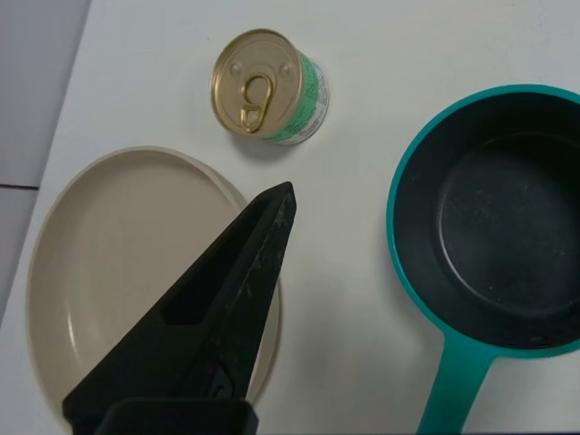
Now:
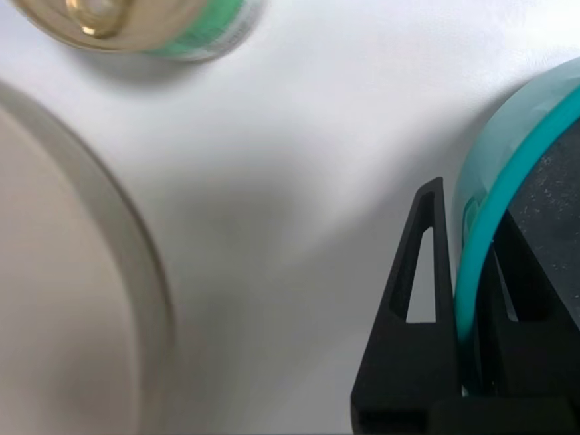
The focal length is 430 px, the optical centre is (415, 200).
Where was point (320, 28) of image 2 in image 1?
[355, 117]
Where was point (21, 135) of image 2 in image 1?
[210, 192]
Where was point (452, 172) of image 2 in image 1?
hidden
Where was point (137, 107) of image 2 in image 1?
[265, 172]
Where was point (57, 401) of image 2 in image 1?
hidden
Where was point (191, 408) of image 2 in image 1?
[287, 357]
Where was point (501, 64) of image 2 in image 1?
hidden
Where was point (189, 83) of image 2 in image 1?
[291, 155]
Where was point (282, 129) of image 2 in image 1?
[337, 173]
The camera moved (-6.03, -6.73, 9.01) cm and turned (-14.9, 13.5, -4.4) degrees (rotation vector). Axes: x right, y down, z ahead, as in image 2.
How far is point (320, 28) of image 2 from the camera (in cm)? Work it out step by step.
Match in image 1: (355, 117)
Lens distortion: small
With the camera's turn undone = (355, 117) rotated by (14.9, -13.5, 4.4) degrees = (247, -28)
Shift in x = 247 - 320 = -73 px
Pixels from centre = 247 - 415 = -168 px
Depth = (focal length * move right - pixels from centre * move ahead) / shift = (430 * (-6.03) - (-168) * 9.01) / (-73) = (-2592.9 - (-1513.68)) / (-73) = -1079.22 / (-73) = 14.8 cm
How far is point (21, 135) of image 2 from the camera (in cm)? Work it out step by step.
Match in image 1: (210, 192)
Lens distortion: small
With the camera's turn undone = (210, 192) rotated by (14.9, -13.5, 4.4) degrees = (58, 41)
Shift in y = 41 - 135 = -94 px
Pixels from centre = 41 - 200 = -159 px
Depth = (focal length * move down - pixels from centre * move ahead) / shift = (430 * (-6.73) - (-159) * 9.01) / (-94) = (-2893.9 - (-1432.59)) / (-94) = -1461.31 / (-94) = 15.5 cm
